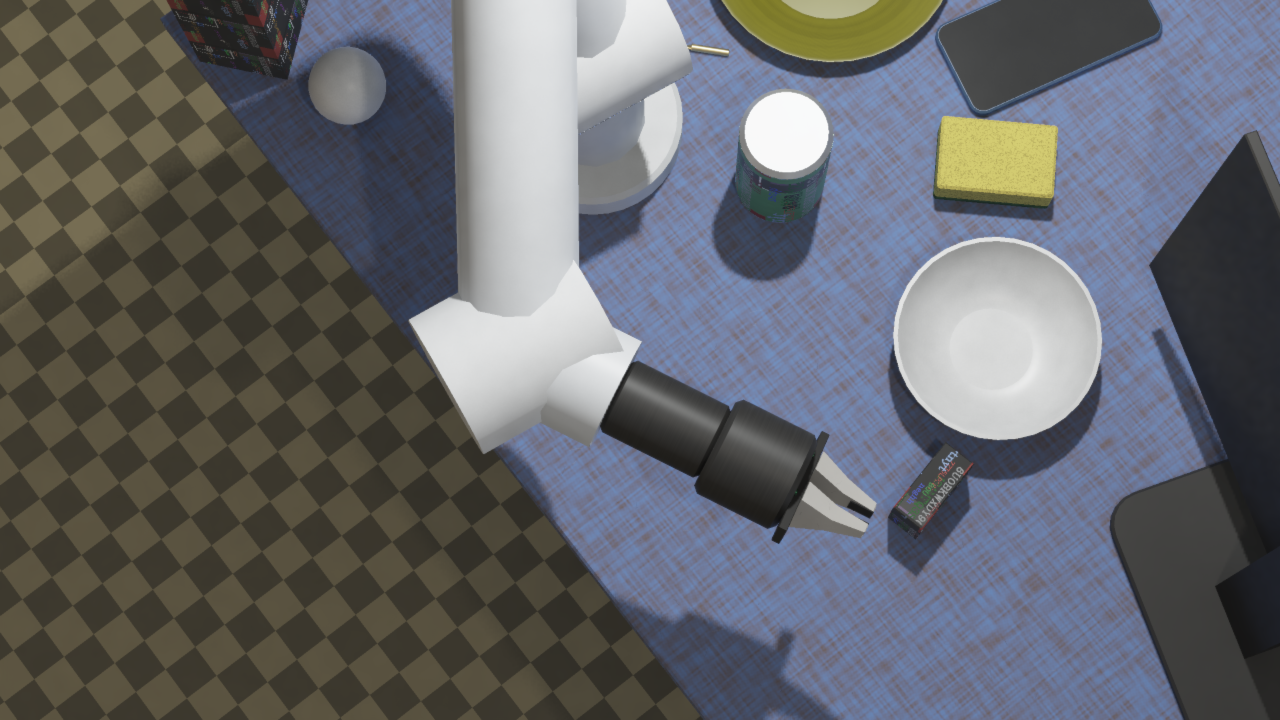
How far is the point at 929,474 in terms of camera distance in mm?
1817

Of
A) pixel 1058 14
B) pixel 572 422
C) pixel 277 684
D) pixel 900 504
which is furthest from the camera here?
pixel 277 684

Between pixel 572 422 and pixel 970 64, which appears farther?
pixel 970 64

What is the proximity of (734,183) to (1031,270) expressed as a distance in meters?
0.228

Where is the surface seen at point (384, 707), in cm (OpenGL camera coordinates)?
(-27.4, -37.2, -275.9)

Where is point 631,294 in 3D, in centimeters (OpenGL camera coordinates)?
(-0.6, 4.8, -189.5)

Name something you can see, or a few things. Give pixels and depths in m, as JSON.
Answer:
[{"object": "sponge", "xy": [995, 162], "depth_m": 1.881}, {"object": "can", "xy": [783, 155], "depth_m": 1.789}]

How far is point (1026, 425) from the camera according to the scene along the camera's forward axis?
6.044ft

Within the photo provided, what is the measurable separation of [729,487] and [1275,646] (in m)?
0.422

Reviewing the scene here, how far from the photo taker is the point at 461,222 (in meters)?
1.630

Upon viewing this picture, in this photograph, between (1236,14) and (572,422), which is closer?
(572,422)

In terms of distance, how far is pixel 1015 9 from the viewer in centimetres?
193.0

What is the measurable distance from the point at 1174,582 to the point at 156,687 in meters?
1.310

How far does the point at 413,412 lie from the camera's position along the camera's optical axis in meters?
2.828

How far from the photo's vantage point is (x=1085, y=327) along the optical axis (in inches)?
73.04

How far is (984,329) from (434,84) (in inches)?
17.65

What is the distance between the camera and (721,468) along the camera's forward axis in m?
1.639

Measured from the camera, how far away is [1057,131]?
188.7 centimetres
